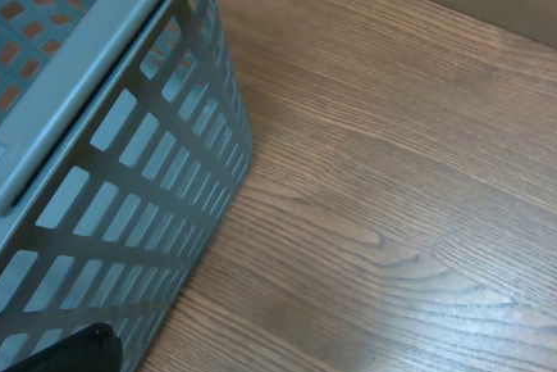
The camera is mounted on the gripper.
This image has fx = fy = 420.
how far is the grey basket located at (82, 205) off the gripper centerline, left or right? [cm] Roughly is fine.
Left: 10 centimeters
How far ahead along the tool axis is the grey basket from the TCP? [cm] Roughly is fine.
About 8 centimeters
